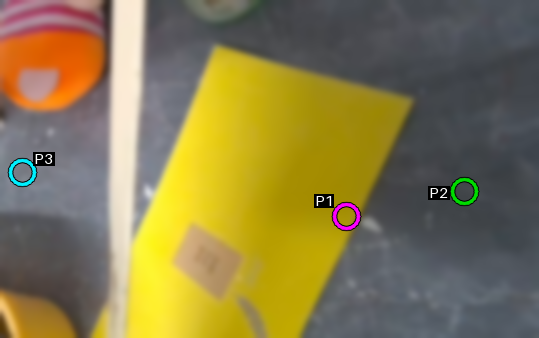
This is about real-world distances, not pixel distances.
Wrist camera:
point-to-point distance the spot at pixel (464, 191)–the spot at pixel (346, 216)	47 mm.
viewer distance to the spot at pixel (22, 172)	314 mm.
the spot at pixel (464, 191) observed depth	223 mm.
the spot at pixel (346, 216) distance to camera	233 mm.
